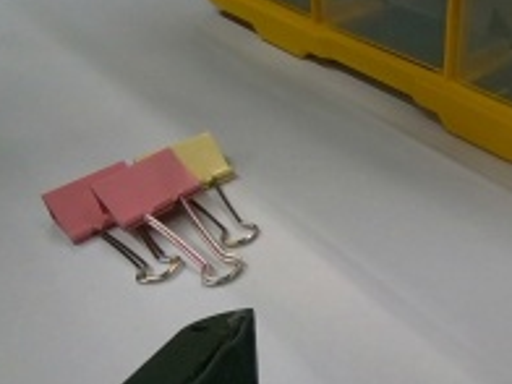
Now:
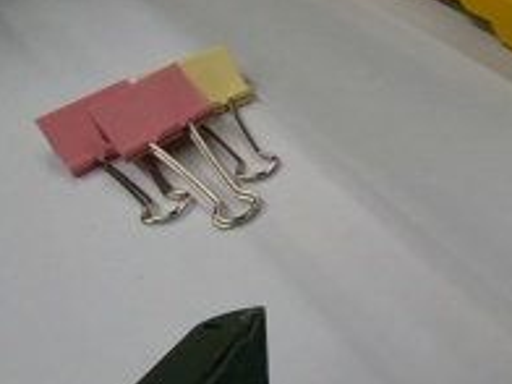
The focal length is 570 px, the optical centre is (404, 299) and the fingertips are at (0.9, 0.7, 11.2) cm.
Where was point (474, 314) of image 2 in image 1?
[433, 355]
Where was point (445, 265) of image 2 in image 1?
[406, 314]
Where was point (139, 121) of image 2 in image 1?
[136, 195]
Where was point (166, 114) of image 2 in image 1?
[159, 189]
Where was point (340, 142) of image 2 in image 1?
[312, 213]
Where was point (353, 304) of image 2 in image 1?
[327, 347]
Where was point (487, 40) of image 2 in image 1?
[435, 128]
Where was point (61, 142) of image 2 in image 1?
[64, 214]
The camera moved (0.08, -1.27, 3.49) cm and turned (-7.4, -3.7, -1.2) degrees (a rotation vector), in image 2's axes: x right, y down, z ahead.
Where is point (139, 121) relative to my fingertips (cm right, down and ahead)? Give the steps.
In image 1: (136, 195)
Lens distortion: small
Without the rotation = (136, 195) rotated by (7.4, 3.7, 1.2) degrees = (175, 115)
Shift in x = 175 - 139 = 36 px
Pixels from centre = 175 - 404 = -229 px
Depth = (focal length * move right - pixels from centre * move ahead) / shift = (570 * 0.08 - (-229) * 3.49) / 36 = (45.6 - (-799.21)) / 36 = 844.81 / 36 = 23.5 cm
Right of the camera = (x - centre x) * depth / focal length = (139 - 404) * 23.5 / 570 = -10.9 cm
Down from the camera = (y - centre y) * depth / focal length = (121 - 299) * 23.5 / 570 = -7.3 cm
Offset = (right, down, depth) - fingertips = (-10.9, -7.3, 23.5) - (0.9, 0.7, 11.2) = (-11.8, -8.0, 12.3) cm
If I closed now, would that point be between the fingertips? no
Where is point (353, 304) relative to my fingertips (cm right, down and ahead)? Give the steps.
In image 1: (327, 347)
Lens distortion: small
Without the rotation = (327, 347) rotated by (7.4, 3.7, 1.2) degrees = (364, 272)
Shift in y = 272 - 304 = -32 px
Pixels from centre = 272 - 299 = -27 px
Depth = (focal length * move down - pixels from centre * move ahead) / shift = (570 * (-1.27) - (-27) * 3.49) / (-32) = (-723.9 - (-94.23)) / (-32) = -629.67 / (-32) = 19.7 cm
Right of the camera = (x - centre x) * depth / focal length = (353 - 404) * 19.7 / 570 = -1.8 cm
Down from the camera = (y - centre y) * depth / focal length = (304 - 299) * 19.7 / 570 = 0.2 cm
Offset = (right, down, depth) - fingertips = (-1.8, 0.2, 19.7) - (0.9, 0.7, 11.2) = (-2.7, -0.5, 8.5) cm
If I closed now, would that point be between the fingertips? no
